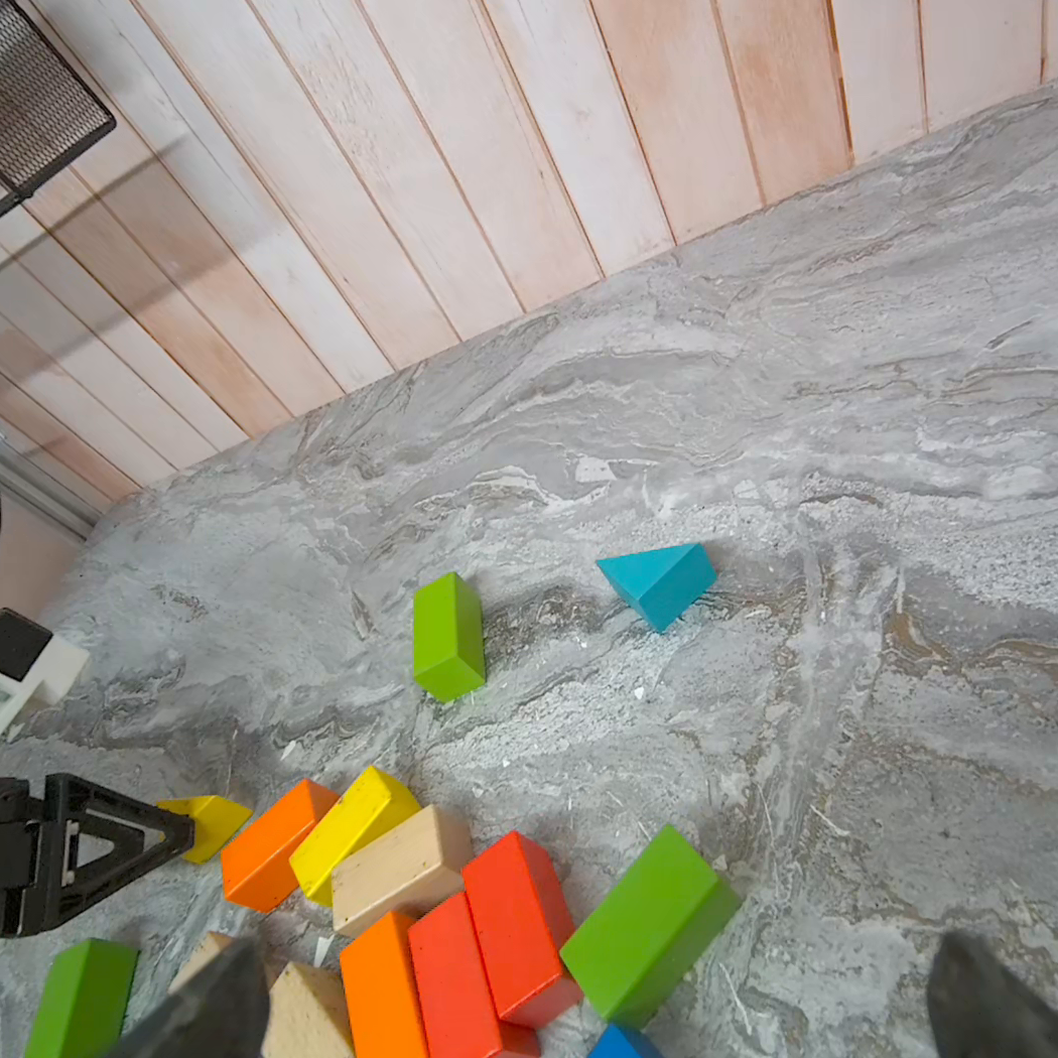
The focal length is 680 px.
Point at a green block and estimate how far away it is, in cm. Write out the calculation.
Location: (632, 950)
Edge pixels: (589, 1001), (707, 864)
Apparent size = √((707 − 589)² + (1001 − 864)²) = 181 px
True size ≈ 6.1 cm
Depth = focal length × true size ÷ apparent size = 680 × 6.1 ÷ 181 = 22.9 cm
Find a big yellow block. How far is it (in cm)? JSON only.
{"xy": [376, 804], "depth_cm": 33.3}
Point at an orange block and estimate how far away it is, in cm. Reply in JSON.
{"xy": [376, 963], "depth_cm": 28.2}
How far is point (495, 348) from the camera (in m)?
0.604
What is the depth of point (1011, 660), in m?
0.262
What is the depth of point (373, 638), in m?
0.455
